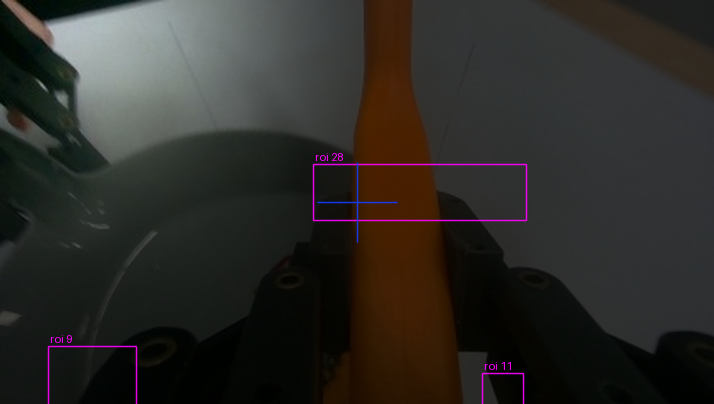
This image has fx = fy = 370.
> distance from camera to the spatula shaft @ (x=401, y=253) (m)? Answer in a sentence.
The spatula shaft @ (x=401, y=253) lies at roughly 0.085 m from the camera.
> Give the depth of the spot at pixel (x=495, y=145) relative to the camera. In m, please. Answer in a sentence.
The range from the camera to the spot at pixel (x=495, y=145) is 0.221 m.
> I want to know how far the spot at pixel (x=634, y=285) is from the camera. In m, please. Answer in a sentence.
The image puts the spot at pixel (x=634, y=285) at a depth of 0.169 m.
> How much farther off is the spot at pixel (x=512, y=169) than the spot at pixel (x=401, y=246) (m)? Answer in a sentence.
The front-to-back separation from the spot at pixel (x=401, y=246) back to the spot at pixel (x=512, y=169) is 0.124 m.
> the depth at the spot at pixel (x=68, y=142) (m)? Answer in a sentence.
Along the camera's viewing axis, the spot at pixel (x=68, y=142) is 0.186 m out.
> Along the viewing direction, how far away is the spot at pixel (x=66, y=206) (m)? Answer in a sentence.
In camera coordinates, the spot at pixel (x=66, y=206) has a depth of 0.189 m.
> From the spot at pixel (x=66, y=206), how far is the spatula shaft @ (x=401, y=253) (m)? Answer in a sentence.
The distance from the spot at pixel (x=66, y=206) to the spatula shaft @ (x=401, y=253) is 0.193 m.
